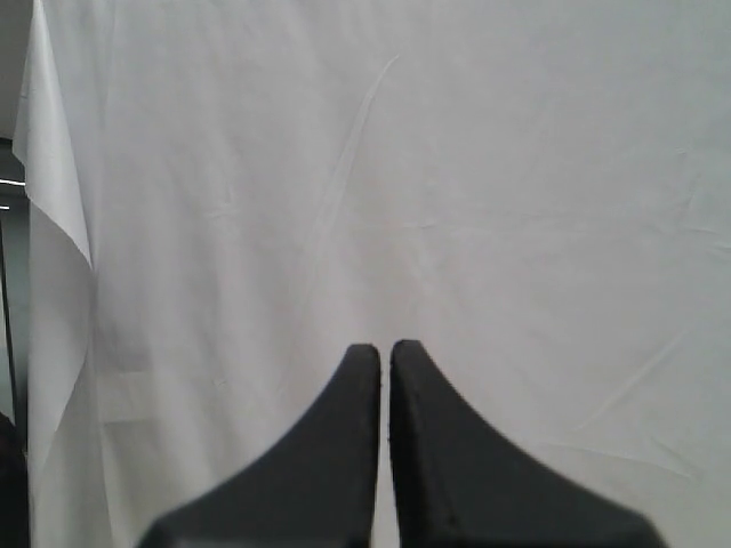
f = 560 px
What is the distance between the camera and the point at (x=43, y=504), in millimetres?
876 millimeters
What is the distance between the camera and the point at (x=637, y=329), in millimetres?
644 millimeters
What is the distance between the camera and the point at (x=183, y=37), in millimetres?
848 millimeters
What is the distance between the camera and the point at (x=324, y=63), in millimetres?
774 millimeters
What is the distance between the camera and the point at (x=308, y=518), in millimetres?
56 millimeters
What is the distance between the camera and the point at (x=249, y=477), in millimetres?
68 millimeters
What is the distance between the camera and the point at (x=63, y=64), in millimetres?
890 millimeters
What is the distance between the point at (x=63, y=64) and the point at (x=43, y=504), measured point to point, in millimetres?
683 millimeters
